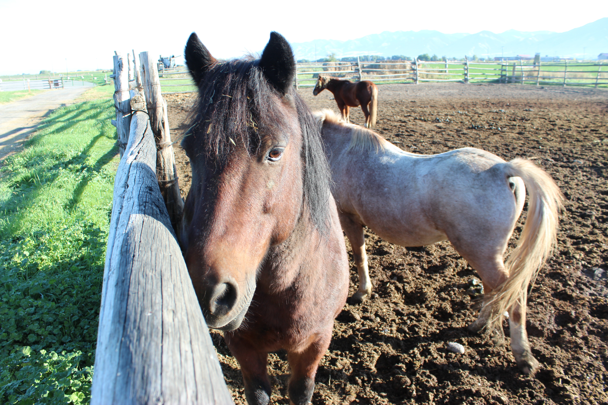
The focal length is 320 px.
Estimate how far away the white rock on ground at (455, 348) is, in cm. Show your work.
Edges: (446, 346), (464, 350)
True size ≈ 17.5 cm
Size in the image = √((464 - 446)² + (350 - 346)²) = 18 px
Depth = focal length × true size / size in the image = 320 × 17.5 / 18 = 311.1 cm
